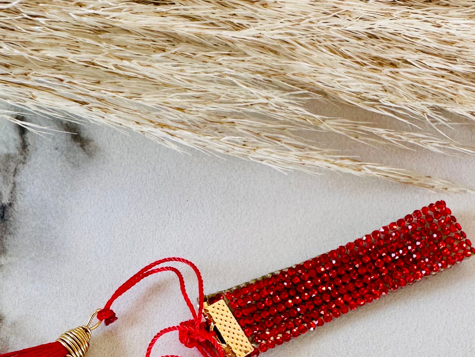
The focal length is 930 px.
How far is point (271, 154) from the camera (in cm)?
25.4
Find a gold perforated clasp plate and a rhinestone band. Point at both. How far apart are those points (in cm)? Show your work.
Gold perforated clasp plate: pixel (229, 330), depth ≈ 25.2 cm
Rhinestone band: pixel (346, 276), depth ≈ 26.0 cm
Offset across the image ≈ 3.6 cm
Depth offset = 26.0 - 25.2 = 0.8 cm
Straight-line distance = sqrt(offset across the image^2 + depth offset^2) = sqrt(3.6^2 + 0.8^2) = 3.7 cm
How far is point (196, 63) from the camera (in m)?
0.244
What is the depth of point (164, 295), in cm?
26.2
